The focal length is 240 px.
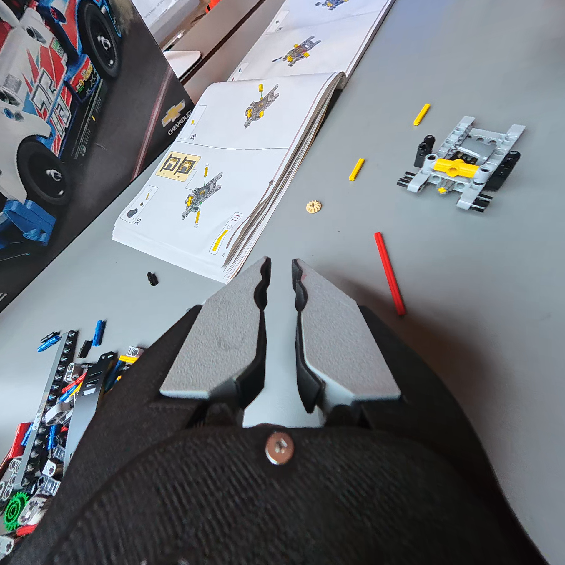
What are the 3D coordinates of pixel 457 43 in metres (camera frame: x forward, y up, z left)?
(0.235, 0.237, -0.174)

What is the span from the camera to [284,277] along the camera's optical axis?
188mm

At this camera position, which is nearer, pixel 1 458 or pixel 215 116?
pixel 1 458

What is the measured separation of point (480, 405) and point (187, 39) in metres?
0.755

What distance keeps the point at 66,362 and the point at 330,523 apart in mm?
274

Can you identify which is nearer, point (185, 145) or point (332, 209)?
point (332, 209)

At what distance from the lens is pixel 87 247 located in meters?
0.293

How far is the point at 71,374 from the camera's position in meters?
0.205

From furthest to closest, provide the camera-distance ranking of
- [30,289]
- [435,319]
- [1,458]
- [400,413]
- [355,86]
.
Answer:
[30,289] > [355,86] > [1,458] > [435,319] > [400,413]

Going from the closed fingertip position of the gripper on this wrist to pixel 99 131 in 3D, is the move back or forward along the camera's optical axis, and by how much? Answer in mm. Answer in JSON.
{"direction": "forward", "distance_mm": 127}

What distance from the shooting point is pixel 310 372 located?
0.070m

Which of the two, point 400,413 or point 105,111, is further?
point 105,111

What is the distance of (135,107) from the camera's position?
291 millimetres

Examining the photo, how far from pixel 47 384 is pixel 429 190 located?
0.352 m

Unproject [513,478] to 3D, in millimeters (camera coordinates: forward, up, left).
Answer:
(106, -88, -104)

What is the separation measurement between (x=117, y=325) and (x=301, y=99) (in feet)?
0.969

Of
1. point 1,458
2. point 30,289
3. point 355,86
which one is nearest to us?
point 1,458

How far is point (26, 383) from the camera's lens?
228 mm

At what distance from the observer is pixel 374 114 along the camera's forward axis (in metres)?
0.232

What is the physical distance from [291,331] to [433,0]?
1.374ft

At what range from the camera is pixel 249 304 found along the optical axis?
0.096 metres

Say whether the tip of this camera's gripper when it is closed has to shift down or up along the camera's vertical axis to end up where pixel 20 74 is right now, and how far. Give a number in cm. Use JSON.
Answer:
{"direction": "up", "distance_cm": 18.0}

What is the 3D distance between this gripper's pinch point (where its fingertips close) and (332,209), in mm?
79

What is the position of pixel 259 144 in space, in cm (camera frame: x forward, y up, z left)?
(25.6, 14.9, 2.4)

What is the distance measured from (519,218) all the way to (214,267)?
8.72 inches

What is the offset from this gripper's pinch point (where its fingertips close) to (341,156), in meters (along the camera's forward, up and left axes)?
(0.070, 0.103, -0.056)

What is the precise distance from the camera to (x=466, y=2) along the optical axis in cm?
25.7
